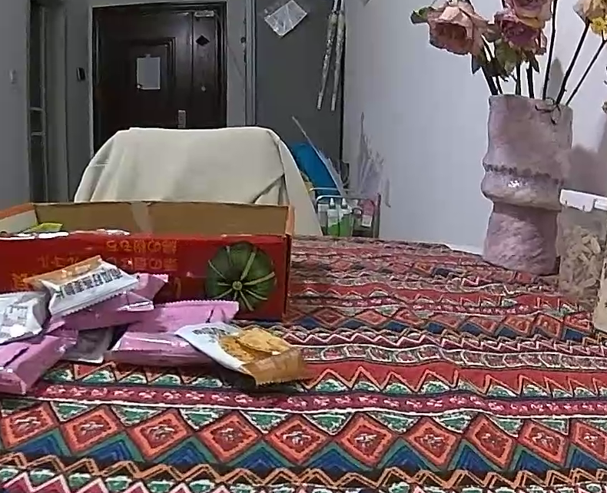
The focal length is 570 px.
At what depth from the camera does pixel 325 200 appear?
216.1 centimetres

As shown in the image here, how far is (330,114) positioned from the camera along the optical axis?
322.4 centimetres

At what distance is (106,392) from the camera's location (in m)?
0.304

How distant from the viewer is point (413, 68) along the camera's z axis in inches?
70.50

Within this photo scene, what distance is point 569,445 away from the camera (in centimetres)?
28.0

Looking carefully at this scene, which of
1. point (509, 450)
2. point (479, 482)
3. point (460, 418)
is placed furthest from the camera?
point (460, 418)

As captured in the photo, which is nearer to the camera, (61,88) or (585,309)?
(585,309)

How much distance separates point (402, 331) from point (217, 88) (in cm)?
468.7

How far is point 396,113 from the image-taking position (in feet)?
6.693

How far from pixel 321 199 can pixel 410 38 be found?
28.06 inches

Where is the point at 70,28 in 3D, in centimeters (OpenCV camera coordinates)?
(-177.4, -185.9, 416.3)

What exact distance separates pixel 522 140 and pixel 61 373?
62.3cm

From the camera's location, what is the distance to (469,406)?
316 millimetres

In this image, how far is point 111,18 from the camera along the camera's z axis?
459.3cm

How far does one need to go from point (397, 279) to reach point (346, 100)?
8.697ft

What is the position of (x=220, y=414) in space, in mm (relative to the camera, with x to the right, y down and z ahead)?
(-43, 88, 290)

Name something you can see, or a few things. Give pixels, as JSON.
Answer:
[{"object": "red cardboard box", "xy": [114, 253]}]

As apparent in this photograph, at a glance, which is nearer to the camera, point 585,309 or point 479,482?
point 479,482
